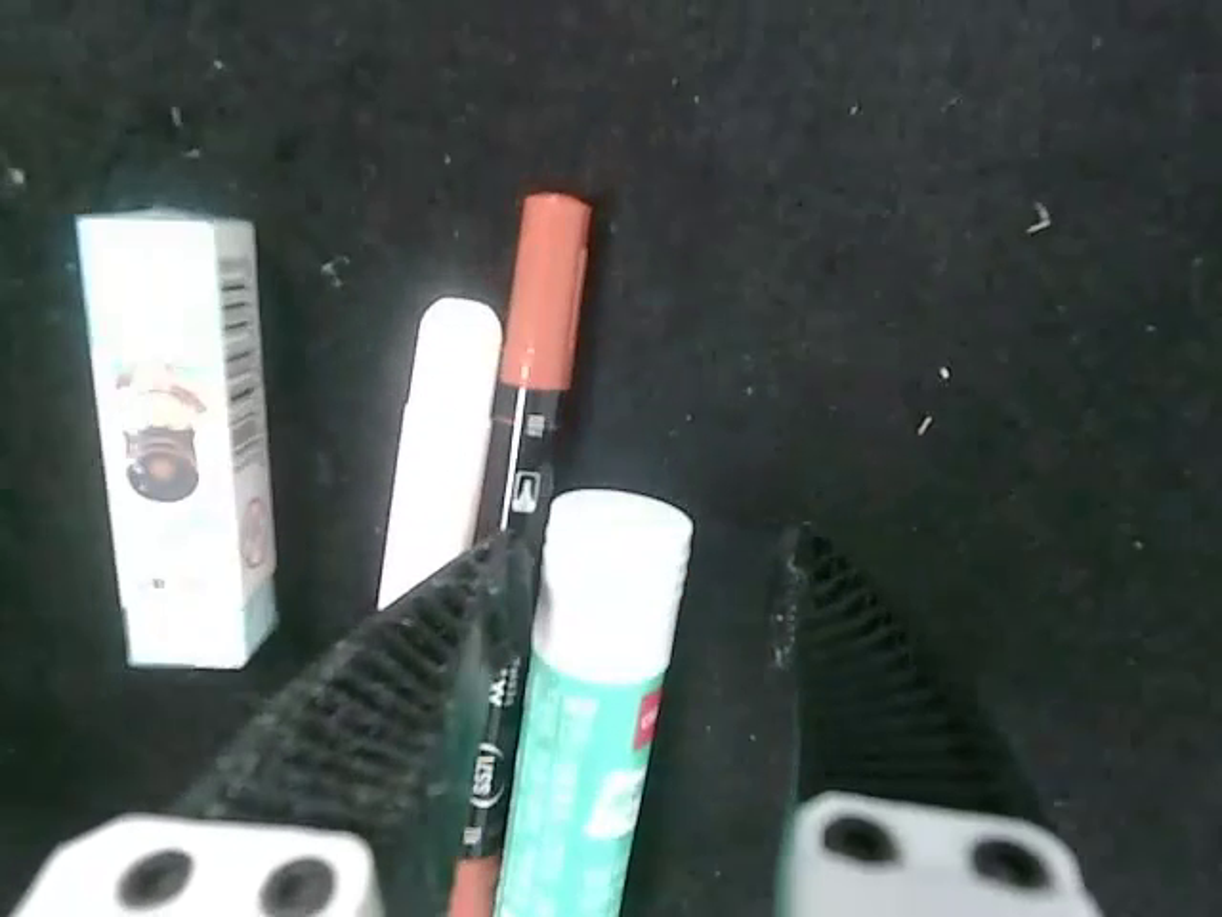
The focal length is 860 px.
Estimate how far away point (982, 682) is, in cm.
13.8
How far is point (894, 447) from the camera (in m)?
0.13
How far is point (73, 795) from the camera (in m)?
0.14
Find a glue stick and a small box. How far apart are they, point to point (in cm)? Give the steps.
Glue stick: at (617, 545), depth ≈ 11.3 cm
Small box: at (167, 277), depth ≈ 10.6 cm
Gap in the image plane ≈ 6.4 cm
Depth gap = 11.3 − 10.6 = 0.7 cm
Total distance = √(gap in the image plane² + depth gap²) = √(6.4² + 0.7²) = 6.4 cm
